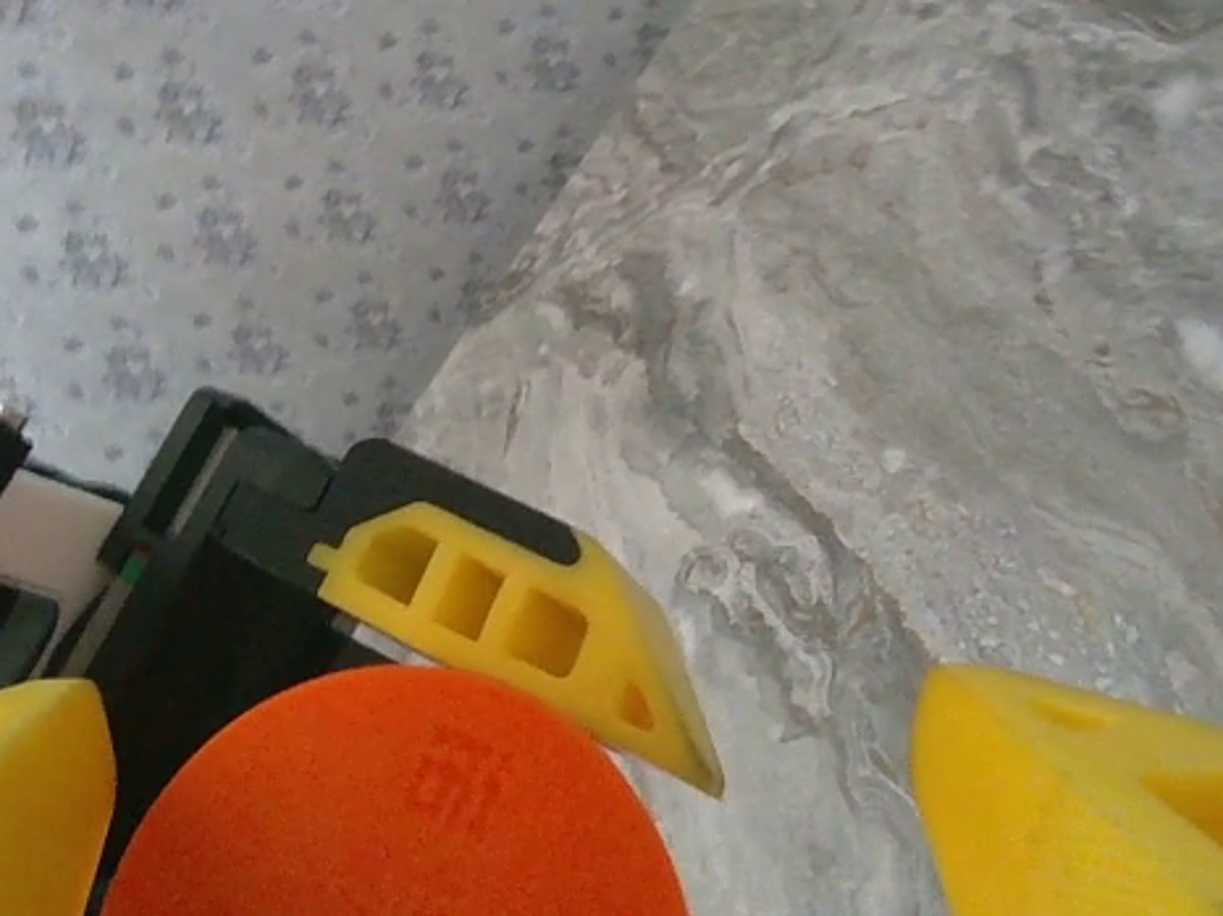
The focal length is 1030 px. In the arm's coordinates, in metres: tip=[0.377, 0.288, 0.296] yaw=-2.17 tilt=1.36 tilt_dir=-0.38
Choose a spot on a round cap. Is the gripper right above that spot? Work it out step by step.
Round cap: at (405, 859)
Going straight down, the gripper lands at: (511, 722)
Offset right in the image: about -0.005 m
Offset up in the image: about -0.013 m
Image right, in the arm's axes = (cos(yaw), sin(yaw)) = (cos(-2.17), sin(-2.17)) = (-0.564, -0.826)
Image up, in the arm's axes = (-sin(yaw), cos(yaw)) = (0.826, -0.564)
Move = offset right * image right + offset up * image up = -0.005 * (-0.564, -0.826) + (-0.013) * (0.826, -0.564) = (-0.008, 0.011) m
New position = tip + move = (0.377, 0.288) + (-0.008, 0.011) = (0.369, 0.299) m
Distance to move = sqrt((-0.008)^2 + 0.011^2) = 0.014 m
Lined up (within 0.02 m)? 0.014 < 0.02, so yes
